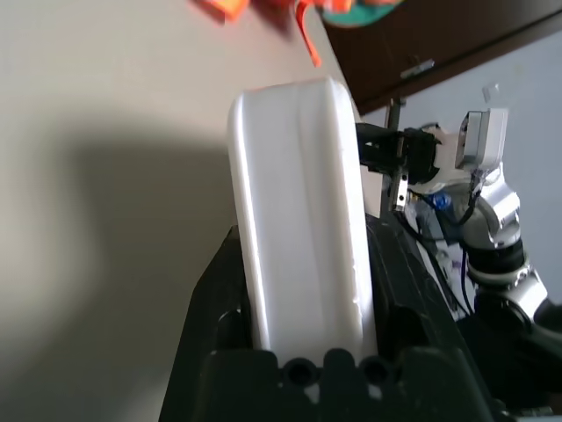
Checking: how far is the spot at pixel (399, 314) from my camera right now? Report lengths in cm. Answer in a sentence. The distance from the camera to the spot at pixel (399, 314) is 7.8 centimeters.
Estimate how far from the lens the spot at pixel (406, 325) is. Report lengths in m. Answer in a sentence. In camera coordinates, the spot at pixel (406, 325) has a depth of 0.078 meters.
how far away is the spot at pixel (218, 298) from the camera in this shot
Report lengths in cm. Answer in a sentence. The camera sees the spot at pixel (218, 298) at a depth of 8.2 centimeters.
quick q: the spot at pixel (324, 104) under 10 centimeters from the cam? yes
